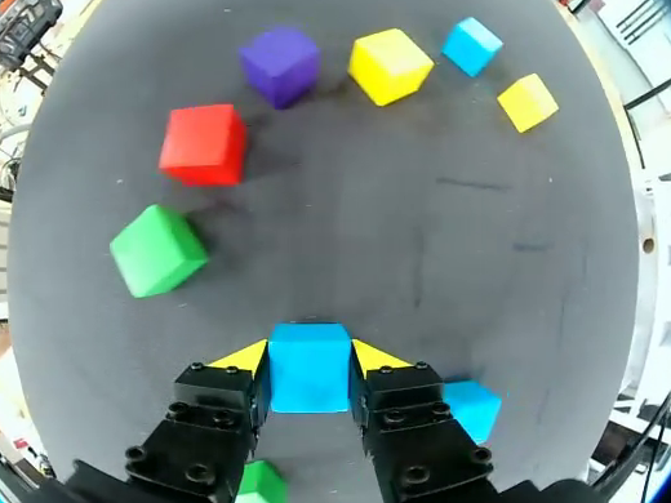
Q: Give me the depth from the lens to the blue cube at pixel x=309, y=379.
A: Around 94 mm
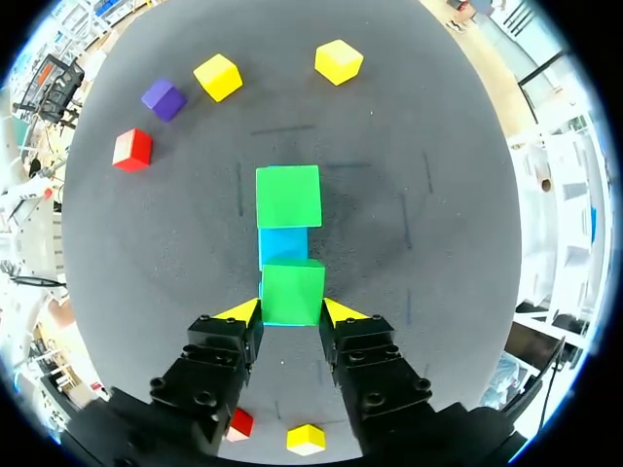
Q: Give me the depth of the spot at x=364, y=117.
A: Around 155 mm
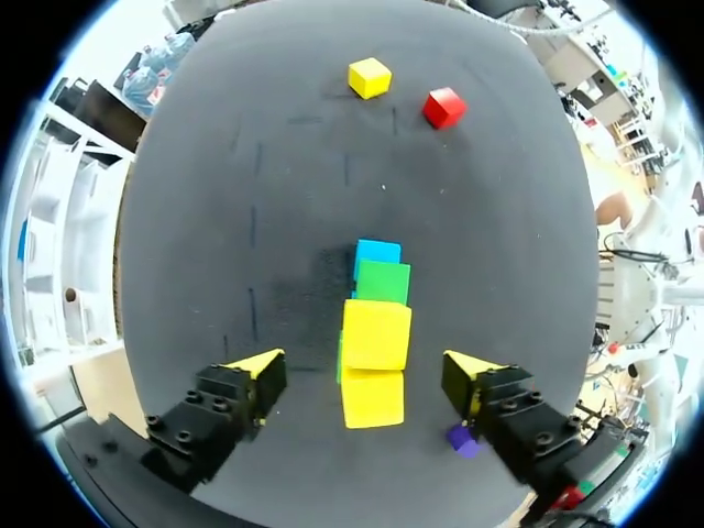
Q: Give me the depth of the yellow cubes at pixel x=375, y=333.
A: Around 103 mm
